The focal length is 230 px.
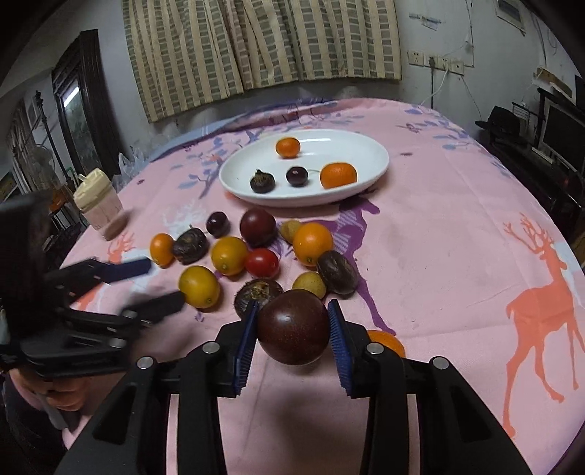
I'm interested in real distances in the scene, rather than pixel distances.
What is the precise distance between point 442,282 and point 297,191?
21.0 cm

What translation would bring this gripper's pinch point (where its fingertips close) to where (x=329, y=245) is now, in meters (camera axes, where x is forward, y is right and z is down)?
(0.063, 0.029, -0.039)

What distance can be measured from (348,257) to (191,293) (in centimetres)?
14.7

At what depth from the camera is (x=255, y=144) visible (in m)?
0.388

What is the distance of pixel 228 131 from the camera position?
0.564 meters

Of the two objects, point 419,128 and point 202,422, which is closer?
point 202,422

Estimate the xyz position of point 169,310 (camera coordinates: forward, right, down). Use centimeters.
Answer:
(13.9, -8.9, 4.4)

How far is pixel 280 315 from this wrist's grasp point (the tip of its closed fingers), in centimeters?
2.4

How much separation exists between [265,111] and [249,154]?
0.279m

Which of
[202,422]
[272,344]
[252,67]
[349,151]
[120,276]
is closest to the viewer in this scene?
[202,422]

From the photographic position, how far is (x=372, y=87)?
0.866 m

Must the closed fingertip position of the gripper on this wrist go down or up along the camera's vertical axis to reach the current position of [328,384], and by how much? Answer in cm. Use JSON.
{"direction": "down", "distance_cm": 5.5}

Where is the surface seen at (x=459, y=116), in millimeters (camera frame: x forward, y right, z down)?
(818, 901, -727)

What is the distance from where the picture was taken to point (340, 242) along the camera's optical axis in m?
0.223

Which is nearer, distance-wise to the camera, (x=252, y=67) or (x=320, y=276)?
(x=320, y=276)

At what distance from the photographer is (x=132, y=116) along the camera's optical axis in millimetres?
1046

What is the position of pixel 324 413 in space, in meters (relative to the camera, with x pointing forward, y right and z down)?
(0.117, 0.020, 0.107)

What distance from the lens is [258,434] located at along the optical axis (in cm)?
11.0

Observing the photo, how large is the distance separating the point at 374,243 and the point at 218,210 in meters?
0.210

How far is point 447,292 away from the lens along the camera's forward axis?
15.9 centimetres

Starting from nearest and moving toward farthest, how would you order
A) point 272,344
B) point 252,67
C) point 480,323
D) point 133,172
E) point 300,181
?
point 272,344 → point 480,323 → point 300,181 → point 252,67 → point 133,172

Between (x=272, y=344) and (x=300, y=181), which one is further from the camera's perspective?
(x=300, y=181)

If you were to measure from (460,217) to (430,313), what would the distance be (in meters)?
0.141

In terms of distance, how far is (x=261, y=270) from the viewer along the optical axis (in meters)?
0.193

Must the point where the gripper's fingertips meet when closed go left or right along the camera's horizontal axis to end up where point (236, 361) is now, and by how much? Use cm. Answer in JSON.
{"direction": "left", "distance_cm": 2.2}

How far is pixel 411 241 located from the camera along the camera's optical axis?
20.7cm

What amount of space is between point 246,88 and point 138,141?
0.952m
